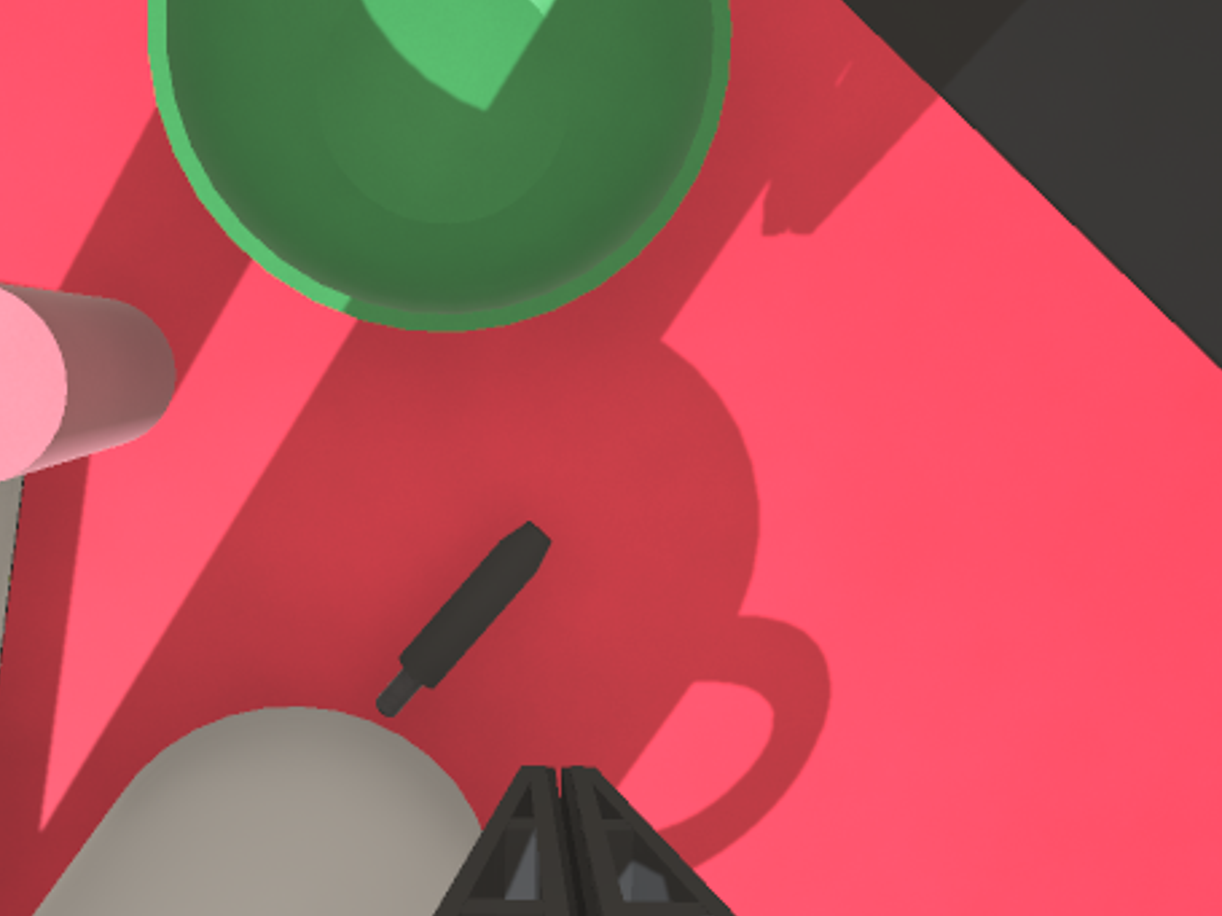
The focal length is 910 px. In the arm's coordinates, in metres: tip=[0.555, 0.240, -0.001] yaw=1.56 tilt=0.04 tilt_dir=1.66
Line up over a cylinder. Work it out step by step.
Cylinder: at (6, 380)
Spot straight below the gripper: (515, 620)
Error right in the picture ≈ -0.082 m
Error up in the picture ≈ 0.053 m
Picture right, in the arm's axes = (cos(yaw), sin(yaw)) = (cos(1.56), sin(1.56)) = (0.011, 1.000)
Picture up, in the arm's axes = (-sin(yaw), cos(yaw)) = (-1.000, 0.011)
Move = error right × picture right + error up × picture up = -0.082 × (0.011, 1.000) + 0.053 × (-1.000, 0.011) = (-0.054, -0.081) m
Goal = tip + move = (0.555, 0.240) + (-0.054, -0.081) = (0.501, 0.159) m
Length of the move = √((-0.054)² + (-0.081)²) = 0.097 m
Lined up to begin with (within 0.02 m)? 0.097 ≥ 0.02, so no
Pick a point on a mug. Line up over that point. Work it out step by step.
Mug: at (240, 877)
Spot straight below the gripper: (515, 620)
Error right in the picture ≈ -0.046 m
Error up in the picture ≈ -0.019 m
Picture right, in the arm's axes = (cos(yaw), sin(yaw)) = (cos(1.56), sin(1.56)) = (0.011, 1.000)
Picture up, in the arm's axes = (-sin(yaw), cos(yaw)) = (-1.000, 0.011)
Move = error right × picture right + error up × picture up = -0.046 × (0.011, 1.000) + (-0.019) × (-1.000, 0.011) = (0.018, -0.046) m
Goal = tip + move = (0.555, 0.240) + (0.018, -0.046) = (0.573, 0.194) m
Length of the move = √(0.018² + (-0.046)²) = 0.049 m
Lined up to begin with (within 0.02 m)? 0.049 ≥ 0.02, so no
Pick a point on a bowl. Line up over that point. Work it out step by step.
Bowl: at (439, 41)
Spot straight below the gripper: (515, 620)
Error right in the picture ≈ -0.018 m
Error up in the picture ≈ 0.120 m
Picture right, in the arm's axes = (cos(yaw), sin(yaw)) = (cos(1.56), sin(1.56)) = (0.011, 1.000)
Picture up, in the arm's axes = (-sin(yaw), cos(yaw)) = (-1.000, 0.011)
Move = error right × picture right + error up × picture up = -0.018 × (0.011, 1.000) + 0.120 × (-1.000, 0.011) = (-0.120, -0.017) m
Goal = tip + move = (0.555, 0.240) + (-0.120, -0.017) = (0.435, 0.223) m
Length of the move = √((-0.120)² + (-0.017)²) = 0.121 m
Lined up to begin with (within 0.02 m)? 0.121 ≥ 0.02, so no
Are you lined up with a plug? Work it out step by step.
Plug: at (465, 616)
Spot straight below the gripper: (515, 620)
Error right in the picture ≈ -0.011 m
Error up in the picture ≈ 0.004 m
Picture right, in the arm's axes = (cos(yaw), sin(yaw)) = (cos(1.56), sin(1.56)) = (0.011, 1.000)
Picture up, in the arm's axes = (-sin(yaw), cos(yaw)) = (-1.000, 0.011)
Move = error right × picture right + error up × picture up = -0.011 × (0.011, 1.000) + 0.004 × (-1.000, 0.011) = (-0.004, -0.011) m
Goal = tip + move = (0.555, 0.240) + (-0.004, -0.011) = (0.551, 0.229) m
Length of the move = √((-0.004)² + (-0.011)²) = 0.012 m
Lined up (within 0.02 m)? 0.012 < 0.02, so yes
